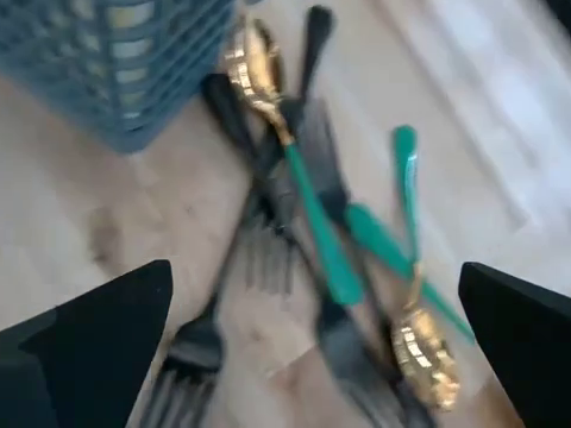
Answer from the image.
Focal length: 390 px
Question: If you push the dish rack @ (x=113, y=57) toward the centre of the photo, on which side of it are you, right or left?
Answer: Left

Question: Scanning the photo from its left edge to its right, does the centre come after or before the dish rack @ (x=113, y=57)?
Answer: After

